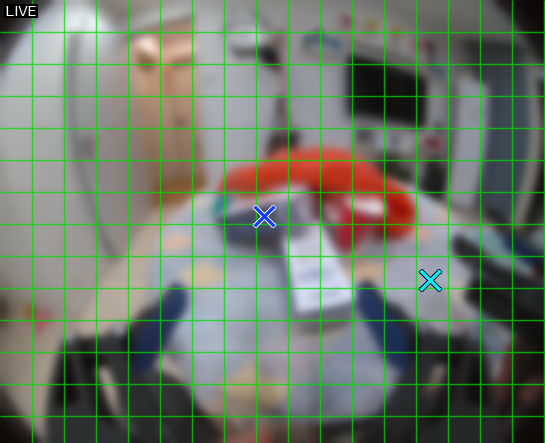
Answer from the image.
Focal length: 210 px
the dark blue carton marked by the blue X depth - 0.248 m.
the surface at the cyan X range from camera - 0.224 m.
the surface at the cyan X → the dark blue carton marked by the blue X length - 0.248 m.
